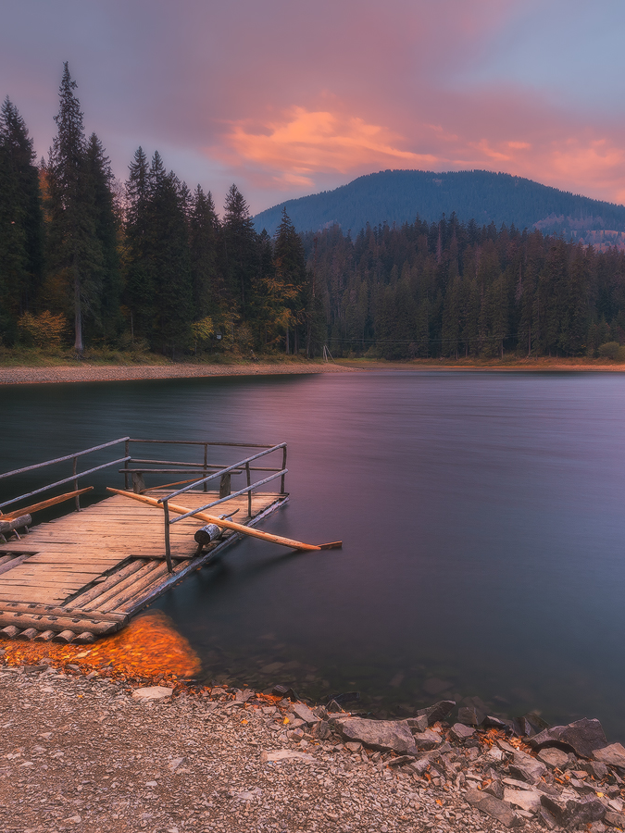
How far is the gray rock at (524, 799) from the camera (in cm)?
446.9
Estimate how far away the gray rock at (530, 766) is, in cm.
486.3
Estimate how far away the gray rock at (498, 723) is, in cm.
568.0
